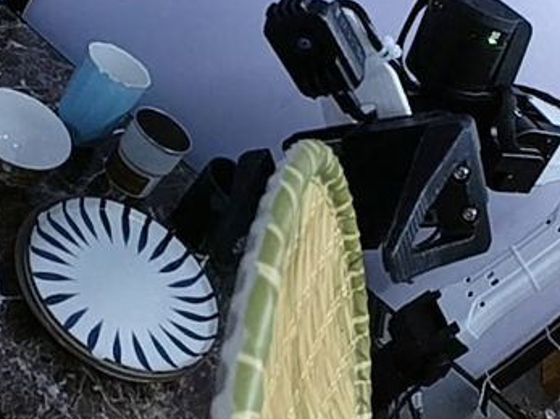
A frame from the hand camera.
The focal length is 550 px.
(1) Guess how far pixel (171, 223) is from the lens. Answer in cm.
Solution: 64.9 cm
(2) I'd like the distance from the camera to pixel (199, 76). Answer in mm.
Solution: 794 mm
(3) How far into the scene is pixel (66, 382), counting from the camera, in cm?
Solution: 40.6 cm
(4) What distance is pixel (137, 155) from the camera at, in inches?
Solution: 23.4 in
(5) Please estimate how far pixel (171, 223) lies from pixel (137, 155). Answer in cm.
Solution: 9.7 cm
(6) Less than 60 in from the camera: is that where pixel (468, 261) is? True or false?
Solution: true
